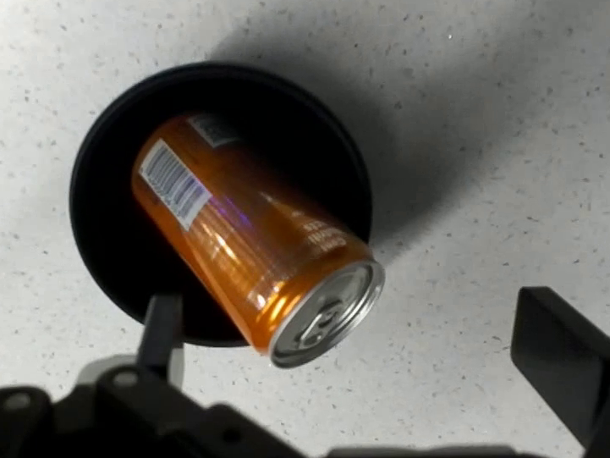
farther one between the point at (212, 237) and the point at (350, 128): The point at (350, 128).
measured depth of the point at (365, 55): 282 mm.
camera-to-point at (424, 63) distance: 285 mm.
